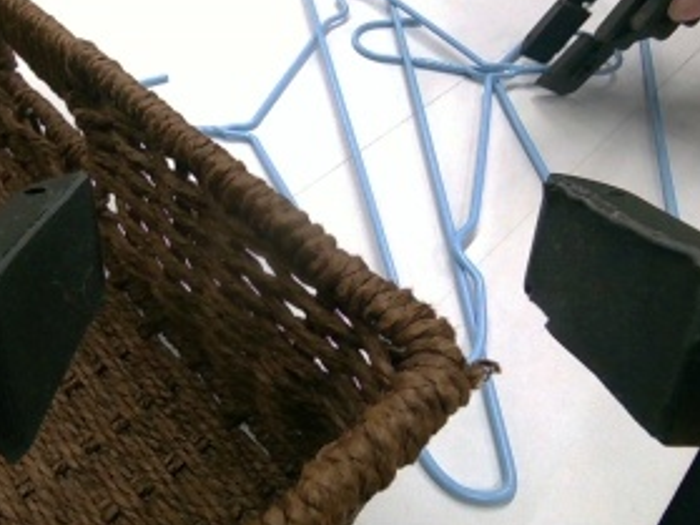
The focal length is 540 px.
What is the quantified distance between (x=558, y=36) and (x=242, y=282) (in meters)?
0.31

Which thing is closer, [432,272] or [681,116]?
[432,272]

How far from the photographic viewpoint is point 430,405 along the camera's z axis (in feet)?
0.30

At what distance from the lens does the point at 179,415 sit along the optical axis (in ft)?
0.65

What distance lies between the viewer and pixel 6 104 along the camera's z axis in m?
0.22

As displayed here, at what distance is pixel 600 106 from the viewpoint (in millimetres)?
362

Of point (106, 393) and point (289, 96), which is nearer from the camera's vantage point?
point (106, 393)

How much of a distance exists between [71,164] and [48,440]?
10.6 centimetres

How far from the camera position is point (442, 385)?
9.4 centimetres

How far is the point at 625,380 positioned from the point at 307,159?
0.23m

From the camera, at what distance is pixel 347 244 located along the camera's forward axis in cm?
26.4

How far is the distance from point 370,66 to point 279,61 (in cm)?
6.0

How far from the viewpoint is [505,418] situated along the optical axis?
8.70 inches

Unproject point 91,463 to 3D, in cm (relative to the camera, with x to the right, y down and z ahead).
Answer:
(-9.1, 7.1, 18.3)

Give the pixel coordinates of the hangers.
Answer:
(465, 239)

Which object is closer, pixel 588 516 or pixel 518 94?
pixel 588 516

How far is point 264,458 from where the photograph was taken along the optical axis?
195 millimetres

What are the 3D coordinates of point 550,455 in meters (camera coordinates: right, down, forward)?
(0.074, 0.072, 0.214)
